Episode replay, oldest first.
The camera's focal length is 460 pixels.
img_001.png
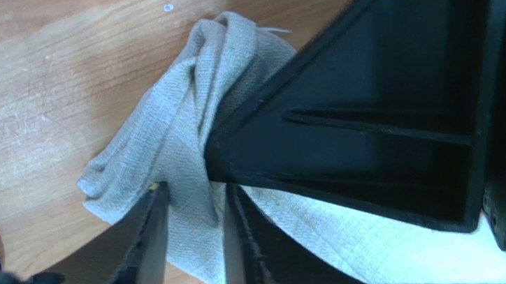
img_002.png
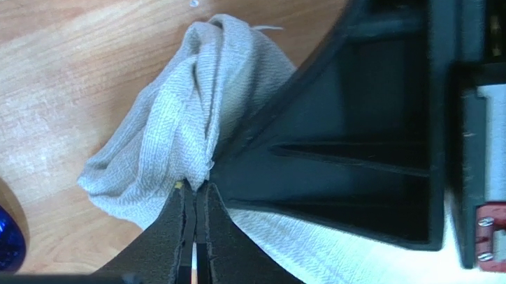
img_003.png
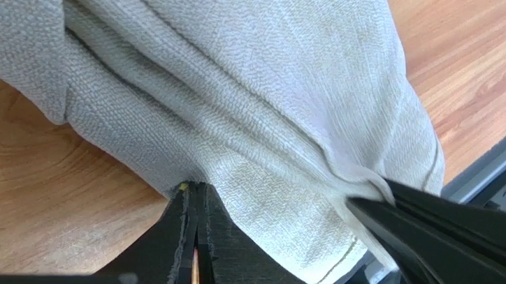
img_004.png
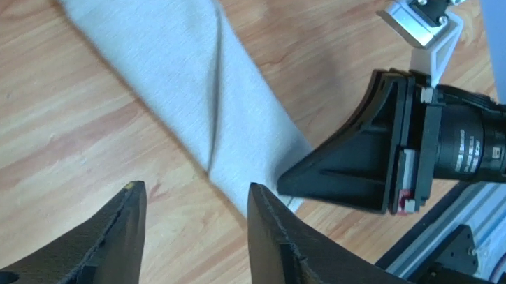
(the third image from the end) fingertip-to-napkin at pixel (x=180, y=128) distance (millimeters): 23
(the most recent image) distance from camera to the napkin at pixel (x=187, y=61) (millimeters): 327
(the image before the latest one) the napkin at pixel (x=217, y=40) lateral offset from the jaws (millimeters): 6 right
